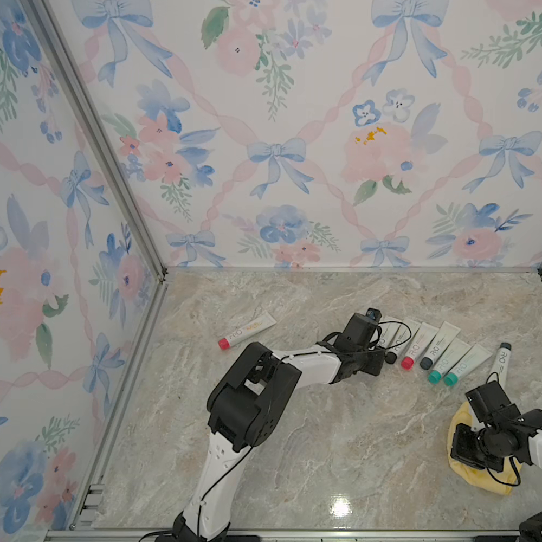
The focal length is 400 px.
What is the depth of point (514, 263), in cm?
126.2
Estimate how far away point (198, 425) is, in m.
0.927
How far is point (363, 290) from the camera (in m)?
1.188
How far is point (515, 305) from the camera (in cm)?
114.8
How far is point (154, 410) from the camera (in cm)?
95.1
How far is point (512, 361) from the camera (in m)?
1.015
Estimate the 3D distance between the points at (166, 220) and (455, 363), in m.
0.869
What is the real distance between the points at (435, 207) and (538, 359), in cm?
48.1
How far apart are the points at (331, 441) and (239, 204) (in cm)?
65.8
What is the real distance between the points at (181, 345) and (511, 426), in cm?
80.5
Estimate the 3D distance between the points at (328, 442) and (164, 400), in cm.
40.3
